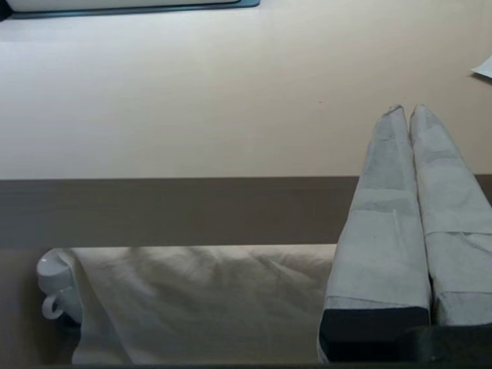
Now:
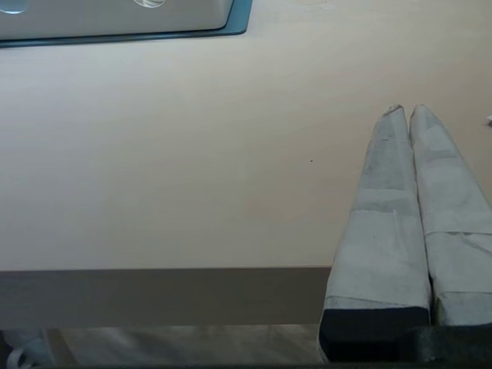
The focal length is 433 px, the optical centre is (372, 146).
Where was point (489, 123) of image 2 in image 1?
[471, 74]
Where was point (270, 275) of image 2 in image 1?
[287, 185]
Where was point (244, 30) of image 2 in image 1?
[257, 3]
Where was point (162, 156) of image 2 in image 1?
[193, 100]
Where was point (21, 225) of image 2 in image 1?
[80, 149]
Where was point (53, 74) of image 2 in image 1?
[92, 38]
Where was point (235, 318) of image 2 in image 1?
[255, 232]
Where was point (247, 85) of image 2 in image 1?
[262, 46]
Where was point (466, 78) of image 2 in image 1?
[453, 41]
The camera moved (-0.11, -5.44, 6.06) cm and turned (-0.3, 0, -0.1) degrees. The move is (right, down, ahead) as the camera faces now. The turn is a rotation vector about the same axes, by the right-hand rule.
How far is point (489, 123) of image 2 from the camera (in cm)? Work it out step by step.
Match in image 1: (471, 74)
Lens distortion: small
With the camera's turn undone = (471, 74) rotated by (0.3, 0, 0.1) degrees = (471, 72)
Disparity in y = 72 - 123 = -51 px
Pixels from centre = 72 - 146 = -74 px
Depth = (focal length · move down - pixels from centre · move ahead) / disparity = (433 · (-5.44) - (-74) · 6.06) / (-51) = (-2355.52 - (-448.44)) / (-51) = -1907.08 / (-51) = 37.4 cm
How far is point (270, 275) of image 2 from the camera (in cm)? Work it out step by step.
Match in image 1: (287, 185)
Lens distortion: small
With the camera's turn undone = (287, 185) rotated by (0.3, 0, 0.1) degrees = (287, 183)
Disparity in y = 183 - 275 = -92 px
Pixels from centre = 183 - 146 = 37 px
Depth = (focal length · move down - pixels from centre · move ahead) / disparity = (433 · (-5.44) - 37 · 6.06) / (-92) = (-2355.52 - 224.22) / (-92) = -2579.74 / (-92) = 28.0 cm
